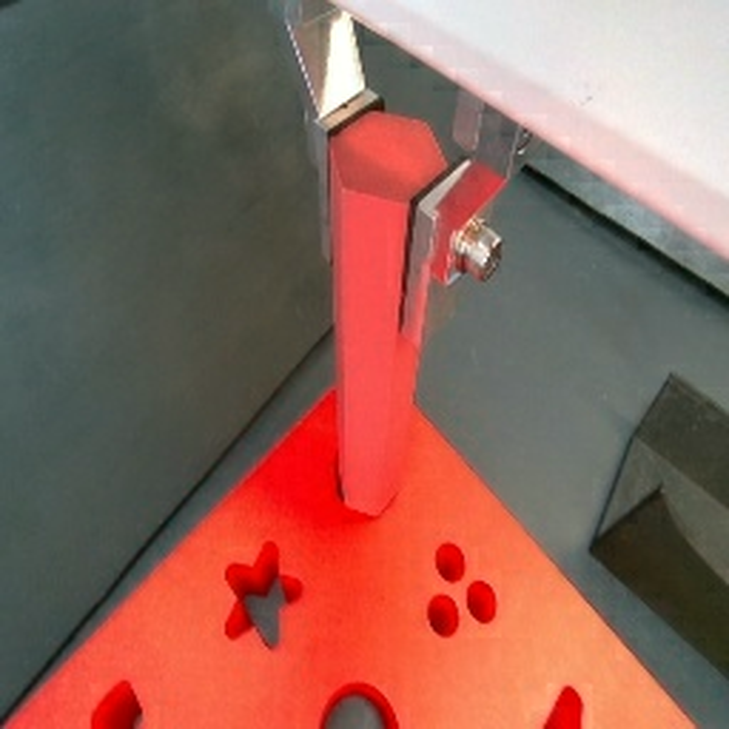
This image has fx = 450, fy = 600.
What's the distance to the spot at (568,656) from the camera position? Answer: About 210 mm.
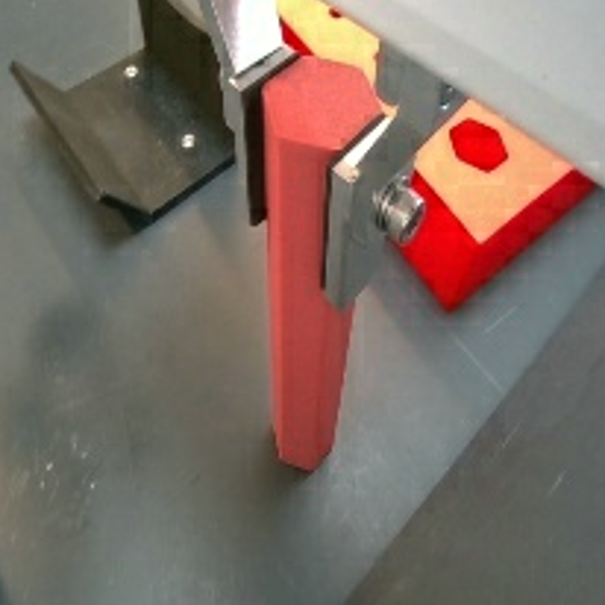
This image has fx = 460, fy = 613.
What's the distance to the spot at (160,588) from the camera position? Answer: About 204 mm.
